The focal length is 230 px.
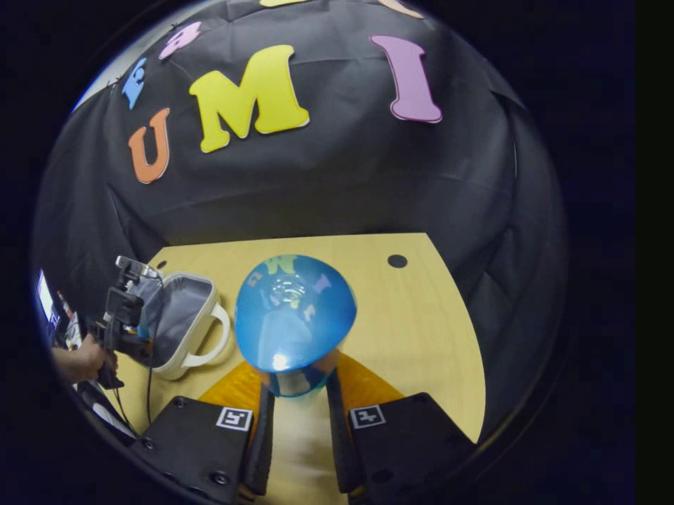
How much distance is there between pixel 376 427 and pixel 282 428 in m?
0.345

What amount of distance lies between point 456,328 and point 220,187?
821 millimetres

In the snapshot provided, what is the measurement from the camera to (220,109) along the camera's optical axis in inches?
20.87

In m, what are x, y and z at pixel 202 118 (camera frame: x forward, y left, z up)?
(0.539, 0.400, 0.521)

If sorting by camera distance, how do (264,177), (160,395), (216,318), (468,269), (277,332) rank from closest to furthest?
(277,332)
(160,395)
(216,318)
(264,177)
(468,269)

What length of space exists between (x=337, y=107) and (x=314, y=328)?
690 mm

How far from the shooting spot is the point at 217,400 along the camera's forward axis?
6.9cm

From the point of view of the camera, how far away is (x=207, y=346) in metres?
0.409

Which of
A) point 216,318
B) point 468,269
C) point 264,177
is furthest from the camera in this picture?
point 468,269

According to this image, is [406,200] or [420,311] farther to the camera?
[406,200]

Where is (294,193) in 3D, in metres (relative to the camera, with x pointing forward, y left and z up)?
(0.712, 0.129, 0.219)

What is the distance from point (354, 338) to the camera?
1.394 feet

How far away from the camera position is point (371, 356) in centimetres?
38.4

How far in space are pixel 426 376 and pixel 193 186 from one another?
92.5cm

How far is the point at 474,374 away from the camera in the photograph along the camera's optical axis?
31.8 cm

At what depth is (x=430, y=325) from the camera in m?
0.430

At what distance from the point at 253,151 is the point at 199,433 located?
75.7 cm

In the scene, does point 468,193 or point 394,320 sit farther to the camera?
point 468,193

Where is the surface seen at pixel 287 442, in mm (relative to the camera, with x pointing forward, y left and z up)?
(242, 60, -345)

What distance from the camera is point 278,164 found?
0.654 m

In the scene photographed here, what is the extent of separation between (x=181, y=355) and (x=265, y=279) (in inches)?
16.52

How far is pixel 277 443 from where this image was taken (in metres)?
0.238
